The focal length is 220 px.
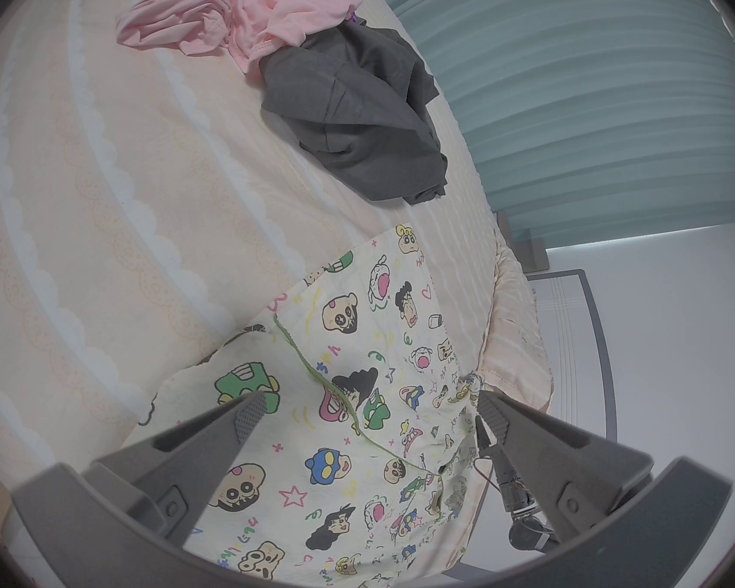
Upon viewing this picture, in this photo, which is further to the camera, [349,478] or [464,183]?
[464,183]

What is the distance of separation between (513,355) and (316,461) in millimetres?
624

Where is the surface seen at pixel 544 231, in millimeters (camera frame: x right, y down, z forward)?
(1241, -435, 1275)

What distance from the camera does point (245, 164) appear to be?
0.153 metres

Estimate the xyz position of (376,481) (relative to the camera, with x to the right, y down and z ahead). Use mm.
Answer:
(10, 226, 222)

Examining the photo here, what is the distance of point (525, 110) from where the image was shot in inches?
31.97

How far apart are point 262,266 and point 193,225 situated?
59 mm

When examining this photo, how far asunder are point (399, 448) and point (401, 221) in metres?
0.314

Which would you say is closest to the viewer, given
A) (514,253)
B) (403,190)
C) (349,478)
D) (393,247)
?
(349,478)

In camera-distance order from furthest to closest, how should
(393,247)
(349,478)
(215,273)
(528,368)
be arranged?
(528,368) > (393,247) > (349,478) > (215,273)

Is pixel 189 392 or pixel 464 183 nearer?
pixel 189 392

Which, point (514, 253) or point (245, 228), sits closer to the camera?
point (245, 228)

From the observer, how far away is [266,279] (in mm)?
165

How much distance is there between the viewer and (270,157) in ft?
0.556

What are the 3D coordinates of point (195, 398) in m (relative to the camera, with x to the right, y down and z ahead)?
(-0.110, 0.067, 0.114)

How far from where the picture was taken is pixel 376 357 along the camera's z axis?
229 millimetres

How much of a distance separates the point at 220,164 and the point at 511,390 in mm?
853

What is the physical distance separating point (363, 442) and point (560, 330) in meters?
1.075

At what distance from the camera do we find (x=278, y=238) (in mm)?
174

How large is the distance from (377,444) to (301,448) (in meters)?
0.099

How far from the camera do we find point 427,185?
255mm

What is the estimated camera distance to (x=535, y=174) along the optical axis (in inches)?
40.55

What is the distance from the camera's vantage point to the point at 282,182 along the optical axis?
0.178 meters
